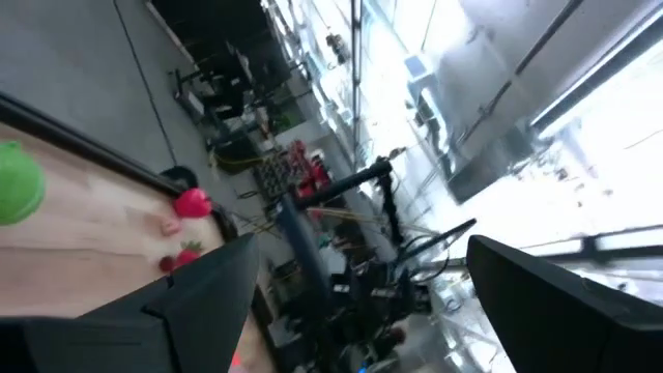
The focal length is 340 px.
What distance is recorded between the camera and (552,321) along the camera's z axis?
0.070 meters

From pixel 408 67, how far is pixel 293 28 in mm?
1816

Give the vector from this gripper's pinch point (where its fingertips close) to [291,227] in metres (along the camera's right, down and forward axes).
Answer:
(-0.182, 0.133, 1.248)

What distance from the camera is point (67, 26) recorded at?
2.165m

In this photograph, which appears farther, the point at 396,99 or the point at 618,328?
the point at 396,99

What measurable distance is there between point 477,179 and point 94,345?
405.0 centimetres

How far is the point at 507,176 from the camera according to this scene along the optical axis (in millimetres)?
3362

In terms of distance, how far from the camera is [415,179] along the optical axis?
4916 mm

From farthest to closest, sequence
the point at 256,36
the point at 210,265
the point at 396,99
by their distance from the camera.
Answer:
1. the point at 396,99
2. the point at 256,36
3. the point at 210,265

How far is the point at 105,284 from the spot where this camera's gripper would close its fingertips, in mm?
382

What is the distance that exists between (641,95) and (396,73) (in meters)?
2.628

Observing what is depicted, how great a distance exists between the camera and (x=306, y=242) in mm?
1363

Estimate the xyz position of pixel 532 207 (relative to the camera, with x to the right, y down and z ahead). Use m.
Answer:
(1.941, 0.175, 3.254)

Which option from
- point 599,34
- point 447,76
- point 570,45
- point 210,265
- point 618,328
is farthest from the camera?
point 447,76

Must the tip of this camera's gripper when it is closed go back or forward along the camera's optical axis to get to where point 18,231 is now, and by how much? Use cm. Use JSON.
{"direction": "forward", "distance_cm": 18.2}

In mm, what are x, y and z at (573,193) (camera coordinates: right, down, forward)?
(2003, 29, 2782)

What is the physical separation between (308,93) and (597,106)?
335.2 centimetres

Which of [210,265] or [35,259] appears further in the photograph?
[35,259]

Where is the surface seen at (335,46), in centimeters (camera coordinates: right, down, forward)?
(1.1, -202.7, 471.7)

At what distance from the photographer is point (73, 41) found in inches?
83.89

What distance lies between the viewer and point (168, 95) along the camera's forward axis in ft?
10.763

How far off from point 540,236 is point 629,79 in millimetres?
1765

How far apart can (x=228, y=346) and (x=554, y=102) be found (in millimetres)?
2981

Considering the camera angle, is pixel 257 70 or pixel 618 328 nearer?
pixel 618 328

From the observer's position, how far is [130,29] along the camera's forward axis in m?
3.162

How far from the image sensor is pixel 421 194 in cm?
487.8

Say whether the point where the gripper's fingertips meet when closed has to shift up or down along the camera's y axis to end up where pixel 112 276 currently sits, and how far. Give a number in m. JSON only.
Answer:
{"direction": "down", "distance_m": 0.082}
